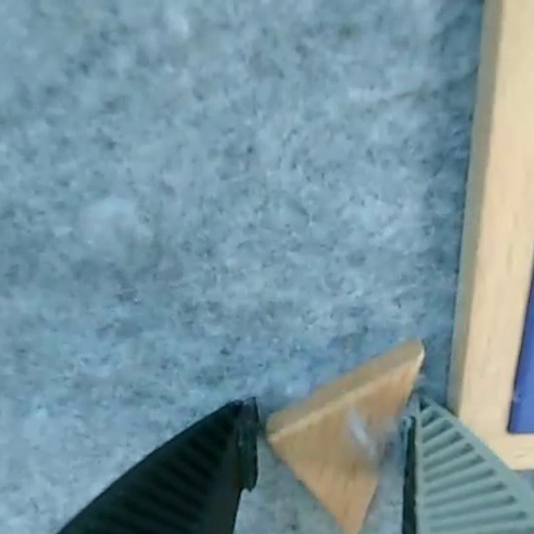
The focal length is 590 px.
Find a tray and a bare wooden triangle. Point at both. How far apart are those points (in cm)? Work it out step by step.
Tray: at (509, 196), depth ~ 9.2 cm
Bare wooden triangle: at (340, 438), depth ~ 11.9 cm
Difference across the image ~ 5.0 cm
Depth difference = 11.9 - 9.2 = 2.7 cm
Distance = sqrt(difference across the image**2 + depth difference**2) = sqrt(5.0**2 + 2.7**2) = 5.7 cm
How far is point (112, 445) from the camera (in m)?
0.124
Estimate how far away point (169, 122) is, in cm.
9.3
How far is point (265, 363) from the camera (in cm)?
11.5
